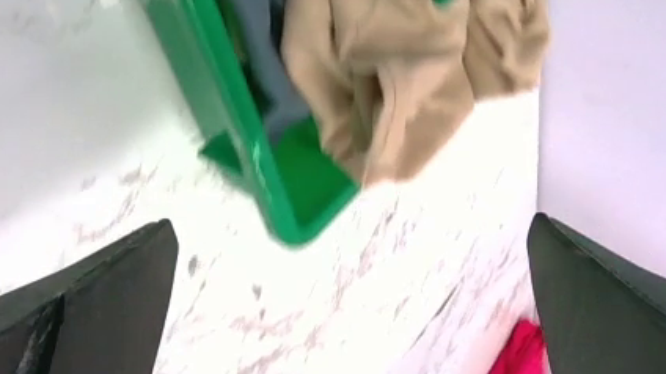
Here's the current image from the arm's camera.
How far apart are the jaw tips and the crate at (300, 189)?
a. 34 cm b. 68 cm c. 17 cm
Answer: c
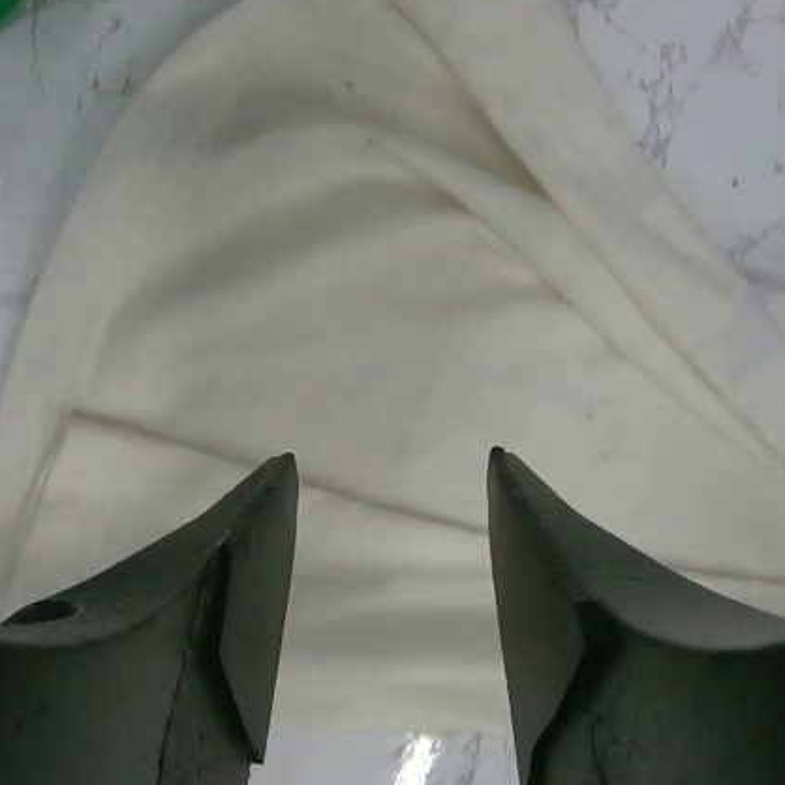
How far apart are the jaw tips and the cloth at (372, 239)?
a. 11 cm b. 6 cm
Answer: a
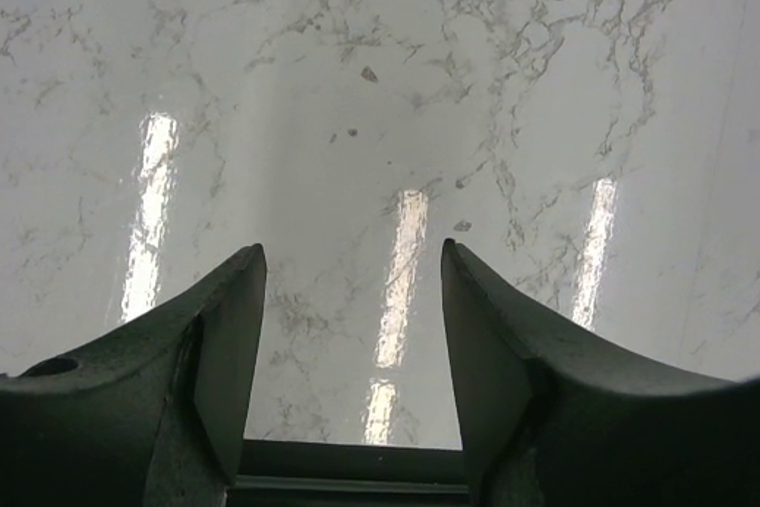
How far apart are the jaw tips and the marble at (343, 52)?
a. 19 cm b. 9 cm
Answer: a
